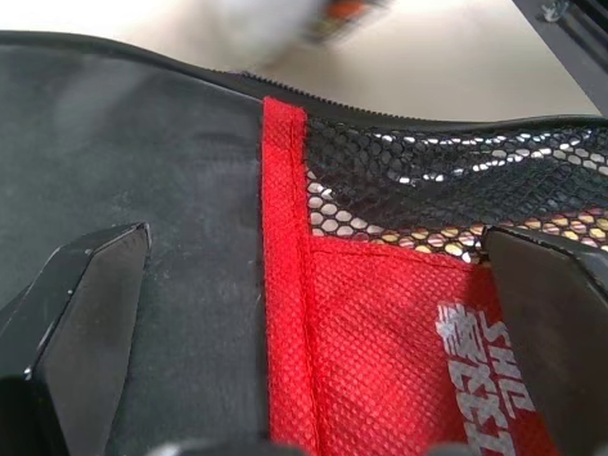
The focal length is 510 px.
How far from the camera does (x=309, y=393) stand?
93 mm

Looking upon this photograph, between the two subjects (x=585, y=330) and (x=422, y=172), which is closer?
(x=585, y=330)

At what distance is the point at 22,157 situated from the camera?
117mm

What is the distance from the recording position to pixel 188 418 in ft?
0.30

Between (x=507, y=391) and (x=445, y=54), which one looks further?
(x=445, y=54)

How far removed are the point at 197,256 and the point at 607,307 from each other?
0.250 ft

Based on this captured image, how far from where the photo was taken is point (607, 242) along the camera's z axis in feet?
0.39

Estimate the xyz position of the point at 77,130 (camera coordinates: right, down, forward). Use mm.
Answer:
(-56, -24, 123)

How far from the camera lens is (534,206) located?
0.12 m

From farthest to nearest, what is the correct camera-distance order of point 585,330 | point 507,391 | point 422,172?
point 422,172
point 507,391
point 585,330

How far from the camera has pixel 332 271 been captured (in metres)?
0.11

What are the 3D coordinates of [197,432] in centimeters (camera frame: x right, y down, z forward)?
(-1.8, 3.6, 9.0)

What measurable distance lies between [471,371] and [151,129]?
0.10 metres

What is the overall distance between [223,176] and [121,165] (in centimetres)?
2.5

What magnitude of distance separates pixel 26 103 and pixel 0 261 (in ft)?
0.15

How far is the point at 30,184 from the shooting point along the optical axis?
113 mm

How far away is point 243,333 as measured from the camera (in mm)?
101

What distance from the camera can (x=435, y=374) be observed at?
0.10m

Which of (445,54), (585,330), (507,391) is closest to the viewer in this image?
(585,330)

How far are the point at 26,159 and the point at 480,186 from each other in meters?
0.11

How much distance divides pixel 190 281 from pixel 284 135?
48 millimetres

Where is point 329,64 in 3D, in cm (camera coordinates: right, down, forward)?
(1.0, -6.3, 19.4)

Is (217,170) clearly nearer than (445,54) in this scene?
Yes
